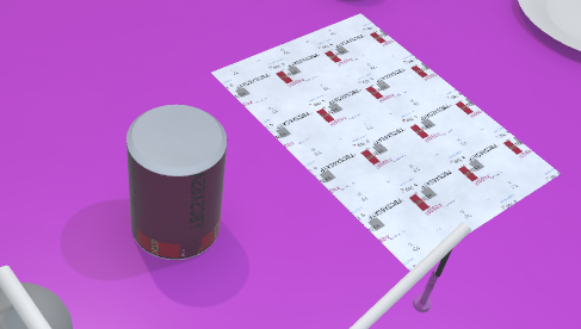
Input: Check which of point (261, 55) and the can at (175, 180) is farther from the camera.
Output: Point (261, 55) is farther.
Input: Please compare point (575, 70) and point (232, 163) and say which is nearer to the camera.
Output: Should be point (232, 163).
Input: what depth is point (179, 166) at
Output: 54.5 centimeters.
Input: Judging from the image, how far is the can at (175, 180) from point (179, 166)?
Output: I get 1.1 centimeters.
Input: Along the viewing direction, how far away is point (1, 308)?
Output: 40.0 centimeters.
